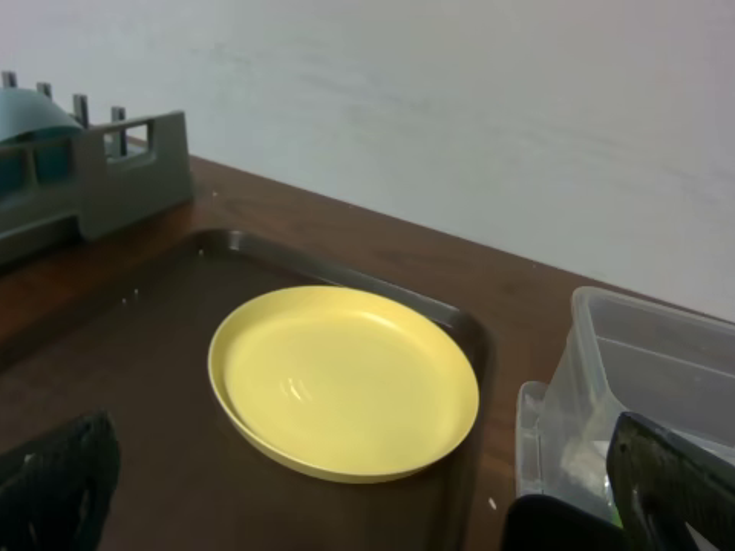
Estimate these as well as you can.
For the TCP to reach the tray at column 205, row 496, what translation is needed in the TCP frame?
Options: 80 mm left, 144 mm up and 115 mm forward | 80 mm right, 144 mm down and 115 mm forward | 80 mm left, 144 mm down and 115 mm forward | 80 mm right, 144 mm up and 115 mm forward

80 mm left, 144 mm down and 115 mm forward

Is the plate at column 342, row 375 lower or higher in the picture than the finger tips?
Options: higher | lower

higher

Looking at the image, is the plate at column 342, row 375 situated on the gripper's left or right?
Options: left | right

left

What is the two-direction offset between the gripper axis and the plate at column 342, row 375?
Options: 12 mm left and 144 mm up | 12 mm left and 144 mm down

12 mm left and 144 mm down

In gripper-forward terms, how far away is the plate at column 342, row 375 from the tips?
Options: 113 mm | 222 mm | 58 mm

222 mm

